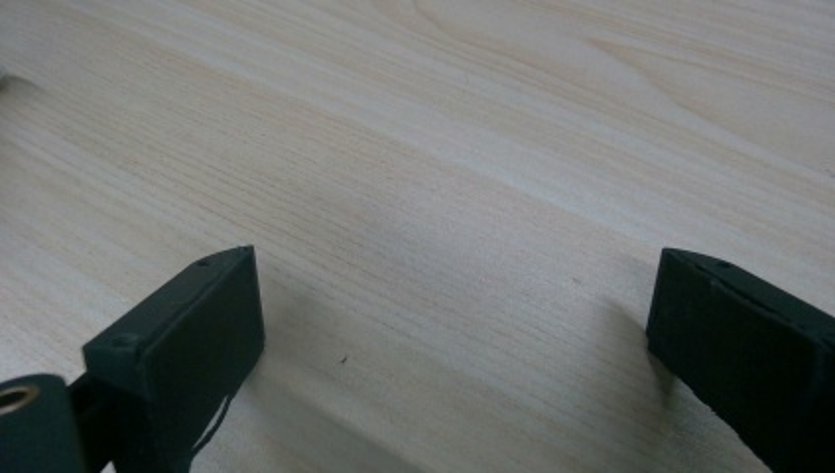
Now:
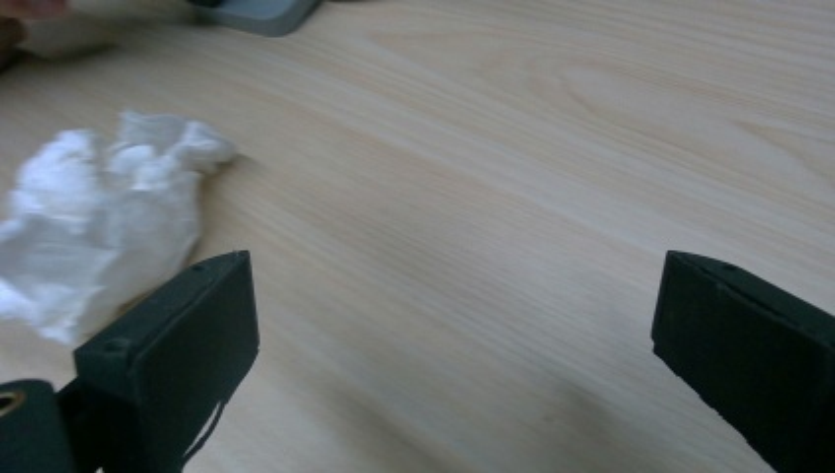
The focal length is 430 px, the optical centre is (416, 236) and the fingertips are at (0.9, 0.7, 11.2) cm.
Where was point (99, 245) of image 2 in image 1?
out of view
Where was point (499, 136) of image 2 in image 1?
[335, 56]
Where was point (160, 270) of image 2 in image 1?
out of view
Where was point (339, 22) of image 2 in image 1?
out of view
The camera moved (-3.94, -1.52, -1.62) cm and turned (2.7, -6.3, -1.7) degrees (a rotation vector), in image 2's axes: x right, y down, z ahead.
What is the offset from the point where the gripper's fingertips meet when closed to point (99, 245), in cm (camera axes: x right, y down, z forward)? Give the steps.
In image 1: out of view, so can't triangulate
Depth ≈ 12.5 cm
Right of the camera = (x - centre x) * depth / focal length = (99 - 416) * 12.5 / 430 = -9.2 cm
Down from the camera = (y - centre y) * depth / focal length = (245 - 236) * 12.5 / 430 = 0.3 cm
Offset = (right, down, depth) - fingertips = (-9.2, 0.3, 12.5) - (0.9, 0.7, 11.2) = (-10.1, -0.4, 1.3) cm
Is that point where the fingertips would close? no
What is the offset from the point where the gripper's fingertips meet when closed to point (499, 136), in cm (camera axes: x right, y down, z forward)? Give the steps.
In image 1: (335, 56)
Lens distortion: small
With the camera's turn undone = (335, 56) rotated by (-2.7, 6.3, 1.7) degrees = (389, 80)
Shift in x = 389 - 499 = -110 px
Pixels from centre = 389 - 416 = -27 px
Depth = (focal length * move right - pixels from centre * move ahead) / shift = (430 * (-3.94) - (-27) * (-1.62)) / (-110) = (-1694.2 - 43.74) / (-110) = -1737.94 / (-110) = 15.8 cm
Right of the camera = (x - centre x) * depth / focal length = (499 - 416) * 15.8 / 430 = 3.0 cm
Down from the camera = (y - centre y) * depth / focal length = (136 - 236) * 15.8 / 430 = -3.7 cm
Offset = (right, down, depth) - fingertips = (3.0, -3.7, 15.8) - (0.9, 0.7, 11.2) = (2.1, -4.4, 4.6) cm
Is that point where the fingertips would close? no
